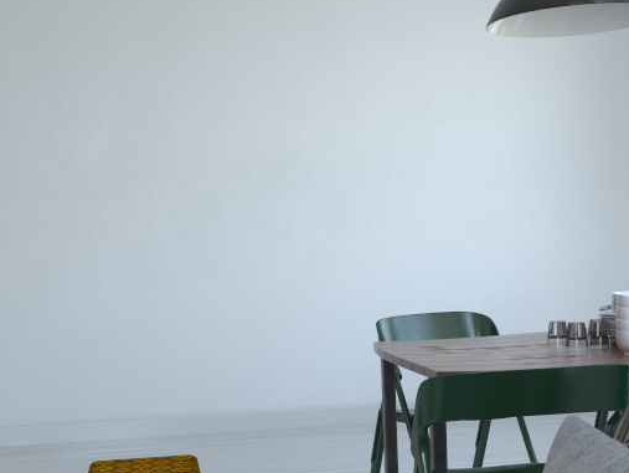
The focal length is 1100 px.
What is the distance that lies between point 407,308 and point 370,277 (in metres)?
0.36

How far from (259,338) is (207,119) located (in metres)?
1.59

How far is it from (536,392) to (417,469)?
45cm

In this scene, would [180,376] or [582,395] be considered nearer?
[582,395]

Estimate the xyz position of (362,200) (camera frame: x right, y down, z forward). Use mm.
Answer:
(345, -253, 8005)

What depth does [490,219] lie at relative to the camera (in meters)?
8.15

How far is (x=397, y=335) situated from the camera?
17.0 feet

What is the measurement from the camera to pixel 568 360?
3824mm

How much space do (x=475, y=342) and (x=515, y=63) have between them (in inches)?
159

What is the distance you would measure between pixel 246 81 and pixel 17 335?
2408 millimetres

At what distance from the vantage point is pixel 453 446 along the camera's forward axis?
701cm

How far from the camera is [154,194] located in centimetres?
778

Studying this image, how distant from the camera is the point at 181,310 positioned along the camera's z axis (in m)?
7.80

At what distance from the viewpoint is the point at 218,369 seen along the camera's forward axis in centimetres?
784

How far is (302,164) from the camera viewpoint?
794 centimetres

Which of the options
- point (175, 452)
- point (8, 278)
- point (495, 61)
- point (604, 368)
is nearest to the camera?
point (604, 368)

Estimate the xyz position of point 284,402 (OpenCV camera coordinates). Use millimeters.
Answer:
(-215, 1205, 7914)

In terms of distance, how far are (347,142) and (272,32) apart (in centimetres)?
93

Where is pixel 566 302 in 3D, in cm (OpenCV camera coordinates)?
(186, 49, 824)

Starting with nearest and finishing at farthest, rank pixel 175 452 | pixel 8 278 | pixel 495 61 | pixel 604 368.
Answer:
1. pixel 604 368
2. pixel 175 452
3. pixel 8 278
4. pixel 495 61

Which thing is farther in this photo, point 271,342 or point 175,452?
point 271,342

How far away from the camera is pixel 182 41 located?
7.81 metres

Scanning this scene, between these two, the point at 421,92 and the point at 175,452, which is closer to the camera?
the point at 175,452
